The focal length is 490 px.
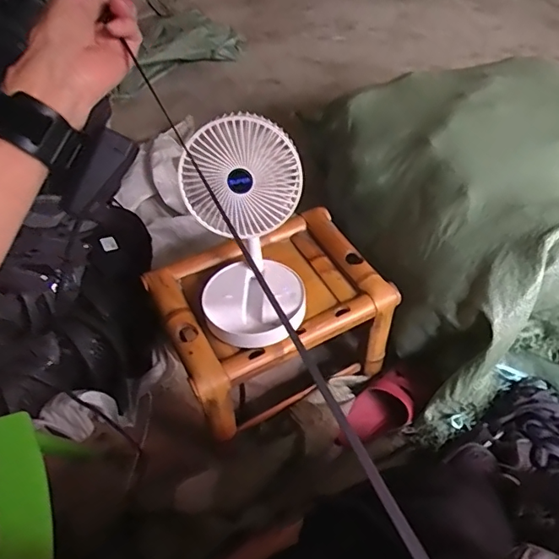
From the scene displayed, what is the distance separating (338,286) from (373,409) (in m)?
0.244

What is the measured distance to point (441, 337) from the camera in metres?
0.928

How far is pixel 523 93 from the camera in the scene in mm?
968

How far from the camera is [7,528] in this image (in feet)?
1.850

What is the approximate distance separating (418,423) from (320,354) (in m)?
0.235

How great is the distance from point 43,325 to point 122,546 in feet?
1.243

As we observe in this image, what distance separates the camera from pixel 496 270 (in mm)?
751

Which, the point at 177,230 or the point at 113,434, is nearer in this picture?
the point at 113,434

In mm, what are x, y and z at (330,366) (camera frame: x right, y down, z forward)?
(106, 180, 1023)

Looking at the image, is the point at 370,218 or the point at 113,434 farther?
the point at 370,218

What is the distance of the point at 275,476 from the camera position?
79.2 cm

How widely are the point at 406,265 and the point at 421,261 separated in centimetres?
3.0

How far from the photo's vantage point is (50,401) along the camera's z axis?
0.866 meters

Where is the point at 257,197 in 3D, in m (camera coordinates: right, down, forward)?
(-0.030, -0.112, 0.668)

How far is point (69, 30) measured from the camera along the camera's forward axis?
35.7 cm

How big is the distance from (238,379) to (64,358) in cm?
35.1

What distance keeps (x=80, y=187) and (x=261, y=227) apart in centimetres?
37.0

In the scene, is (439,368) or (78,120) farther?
(439,368)

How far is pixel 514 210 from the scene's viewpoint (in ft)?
2.535

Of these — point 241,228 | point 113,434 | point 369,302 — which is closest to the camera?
point 241,228

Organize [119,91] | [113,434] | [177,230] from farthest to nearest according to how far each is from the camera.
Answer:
1. [119,91]
2. [177,230]
3. [113,434]

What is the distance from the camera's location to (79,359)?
2.901ft

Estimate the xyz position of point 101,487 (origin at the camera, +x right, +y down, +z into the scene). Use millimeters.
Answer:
(-317, 371, 878)
